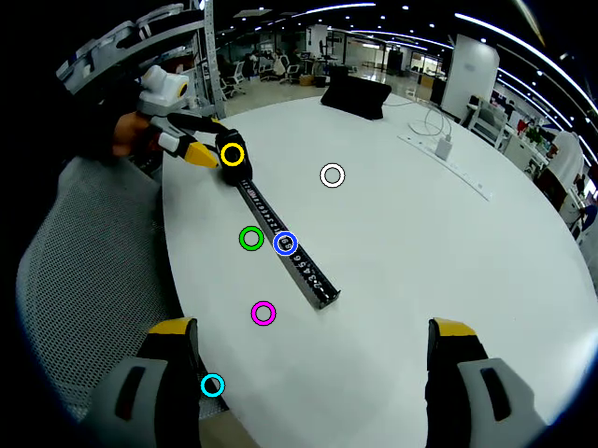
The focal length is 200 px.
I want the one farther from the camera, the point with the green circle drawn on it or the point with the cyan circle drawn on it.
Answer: the point with the green circle drawn on it
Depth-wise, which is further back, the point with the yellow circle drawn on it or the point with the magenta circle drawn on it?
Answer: the point with the yellow circle drawn on it
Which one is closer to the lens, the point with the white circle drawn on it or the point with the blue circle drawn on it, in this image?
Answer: the point with the blue circle drawn on it
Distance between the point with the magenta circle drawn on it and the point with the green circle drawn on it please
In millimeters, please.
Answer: 102 mm
